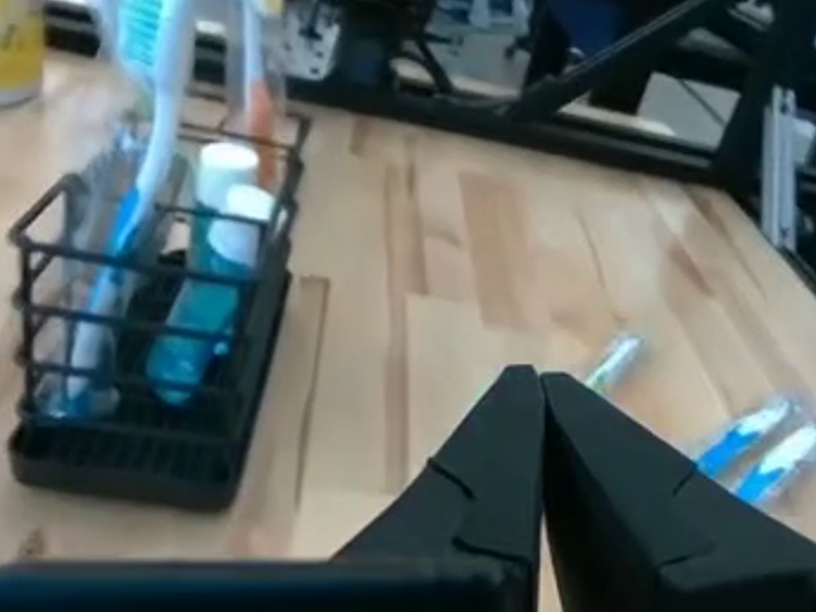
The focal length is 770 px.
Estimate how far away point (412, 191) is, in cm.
58.2
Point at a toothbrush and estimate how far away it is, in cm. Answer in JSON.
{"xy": [158, 13], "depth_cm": 23.5}
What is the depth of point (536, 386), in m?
0.099
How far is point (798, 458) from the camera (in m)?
0.374
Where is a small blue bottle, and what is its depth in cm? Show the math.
Location: (227, 239)
Endpoints: (180, 404), (246, 148)
Apparent size = √((246 - 180)² + (404 - 148)²) = 264 px
Actual size ≈ 9.5 cm
Distance from the camera = focal length · actual size / apparent size = 770 · 9.5 / 264 = 27.7 cm
